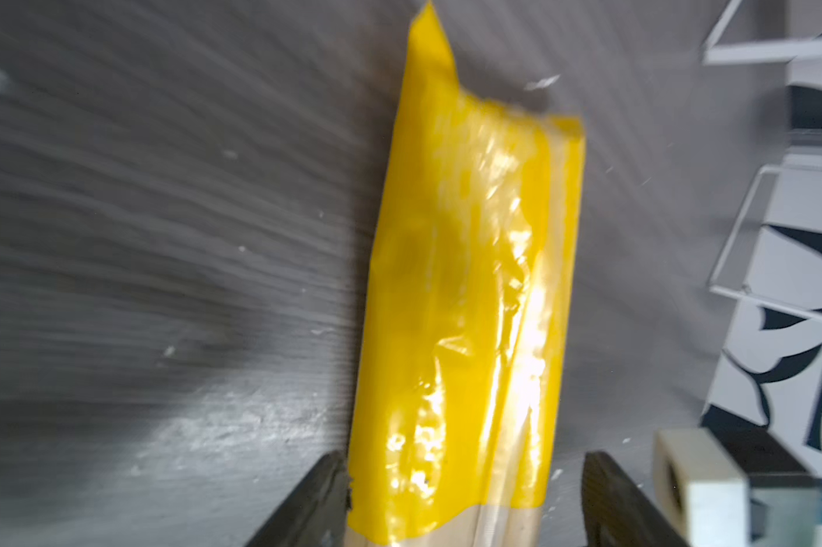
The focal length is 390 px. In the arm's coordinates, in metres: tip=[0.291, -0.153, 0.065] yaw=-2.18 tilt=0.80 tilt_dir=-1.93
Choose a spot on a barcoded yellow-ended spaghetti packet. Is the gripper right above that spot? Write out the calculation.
Barcoded yellow-ended spaghetti packet: at (454, 423)
Where the gripper would land: (382, 415)
Error right in the picture ≈ 0.020 m
Error up in the picture ≈ -0.007 m
Picture right, in the arm's axes = (cos(yaw), sin(yaw)) = (cos(-2.18), sin(-2.18)) = (-0.572, -0.820)
Picture up, in the arm's axes = (-sin(yaw), cos(yaw)) = (0.820, -0.572)
Move = error right × picture right + error up × picture up = 0.020 × (-0.572, -0.820) + (-0.007) × (0.820, -0.572) = (-0.017, -0.012) m
Goal = tip + move = (0.291, -0.153) + (-0.017, -0.012) = (0.274, -0.165) m
Length of the move = √((-0.017)² + (-0.012)²) = 0.021 m
Lined up (within 0.02 m)? 0.021 ≥ 0.02, so no
